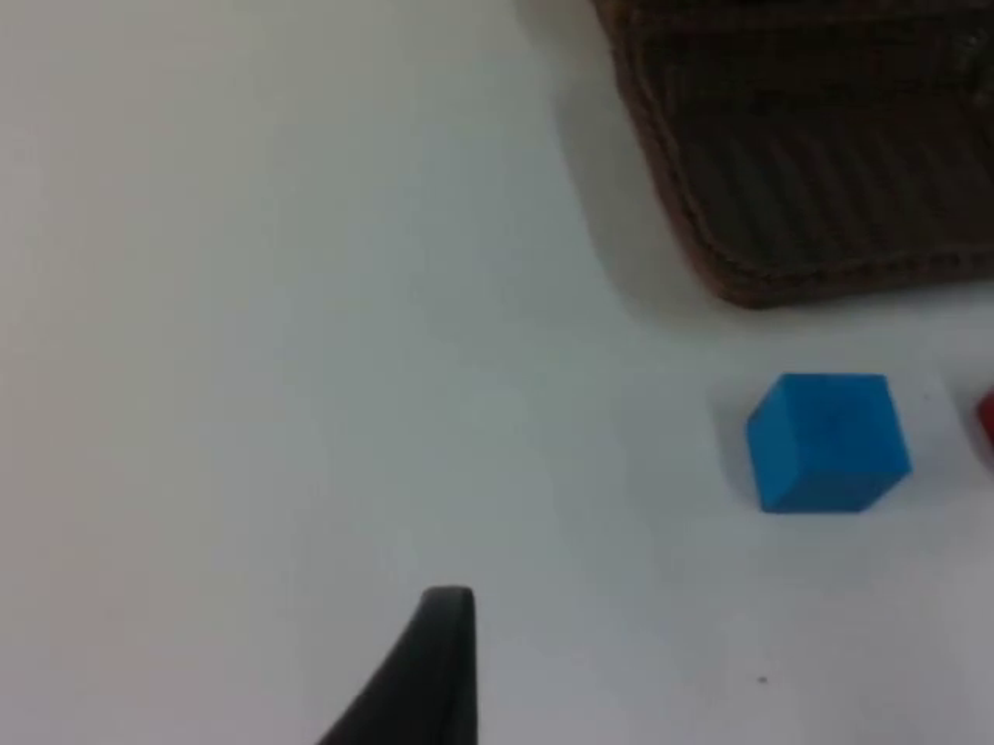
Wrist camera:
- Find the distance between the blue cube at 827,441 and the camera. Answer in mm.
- About 411 millimeters
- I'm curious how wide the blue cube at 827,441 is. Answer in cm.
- About 7.0 centimeters
